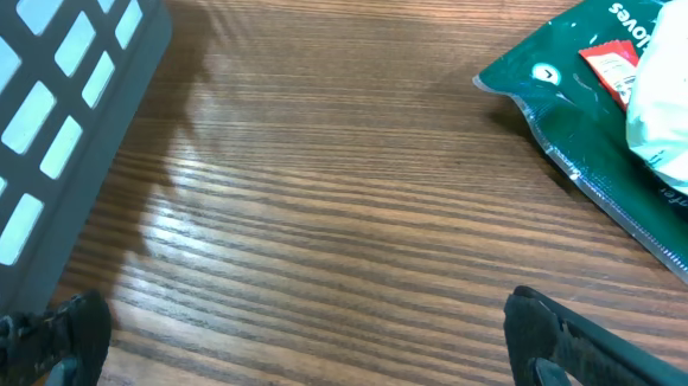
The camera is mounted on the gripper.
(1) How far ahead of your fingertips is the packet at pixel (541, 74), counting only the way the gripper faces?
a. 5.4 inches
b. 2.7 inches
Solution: a. 5.4 inches
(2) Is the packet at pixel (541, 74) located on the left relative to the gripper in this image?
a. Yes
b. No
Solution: b. No
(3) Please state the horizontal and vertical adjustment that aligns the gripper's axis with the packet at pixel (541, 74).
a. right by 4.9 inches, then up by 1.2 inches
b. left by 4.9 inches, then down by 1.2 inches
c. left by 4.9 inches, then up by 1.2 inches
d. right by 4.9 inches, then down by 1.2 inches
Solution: a. right by 4.9 inches, then up by 1.2 inches
